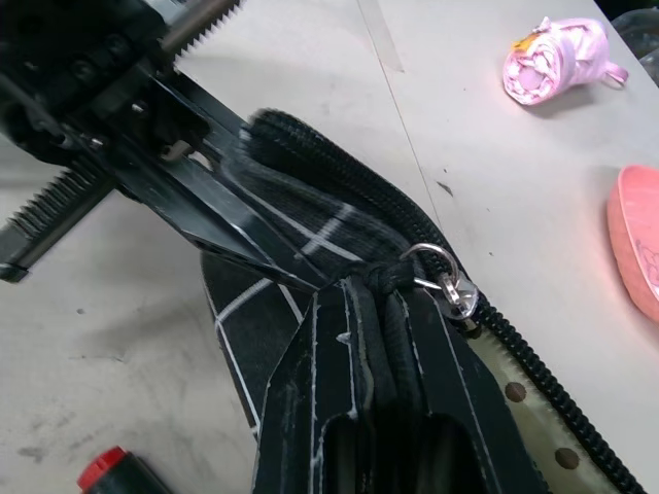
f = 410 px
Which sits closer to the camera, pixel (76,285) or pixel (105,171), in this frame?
pixel (105,171)

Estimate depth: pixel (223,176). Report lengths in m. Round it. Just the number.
0.10

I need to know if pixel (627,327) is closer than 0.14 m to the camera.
No

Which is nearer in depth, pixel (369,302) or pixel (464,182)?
pixel (369,302)

